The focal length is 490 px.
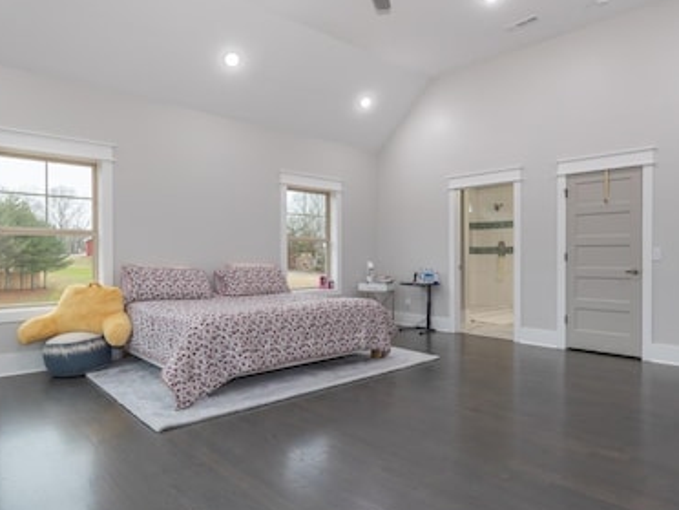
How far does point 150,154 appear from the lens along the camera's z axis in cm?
563

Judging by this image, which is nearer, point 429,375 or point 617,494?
point 617,494

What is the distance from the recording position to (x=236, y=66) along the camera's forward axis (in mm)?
5620

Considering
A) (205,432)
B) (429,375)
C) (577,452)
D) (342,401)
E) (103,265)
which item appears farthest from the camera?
(103,265)

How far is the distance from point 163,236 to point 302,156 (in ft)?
7.42

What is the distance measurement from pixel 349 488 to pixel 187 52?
4645mm

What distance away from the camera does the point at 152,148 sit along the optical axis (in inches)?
222

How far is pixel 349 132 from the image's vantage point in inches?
285

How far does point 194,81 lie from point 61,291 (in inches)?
103

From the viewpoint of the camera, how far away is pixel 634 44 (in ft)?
16.2

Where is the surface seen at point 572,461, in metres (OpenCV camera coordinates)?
(1.26, 1.12, 2.46)

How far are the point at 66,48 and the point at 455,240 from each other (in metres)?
4.85

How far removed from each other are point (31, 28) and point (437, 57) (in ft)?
14.2

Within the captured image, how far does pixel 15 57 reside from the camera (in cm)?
471

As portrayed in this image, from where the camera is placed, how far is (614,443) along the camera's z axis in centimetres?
268

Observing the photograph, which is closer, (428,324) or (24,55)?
(24,55)

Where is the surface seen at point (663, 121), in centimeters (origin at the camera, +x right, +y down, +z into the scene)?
(329, -134, 472)

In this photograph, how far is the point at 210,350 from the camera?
3.70m

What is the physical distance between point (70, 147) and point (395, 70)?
13.1 ft

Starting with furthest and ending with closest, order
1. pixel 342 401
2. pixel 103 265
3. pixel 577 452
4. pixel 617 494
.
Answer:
pixel 103 265
pixel 342 401
pixel 577 452
pixel 617 494

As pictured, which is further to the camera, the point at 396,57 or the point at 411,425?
the point at 396,57

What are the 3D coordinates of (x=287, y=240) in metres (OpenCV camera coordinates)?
(-0.68, -0.18, 6.80)

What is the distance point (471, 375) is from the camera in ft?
14.2
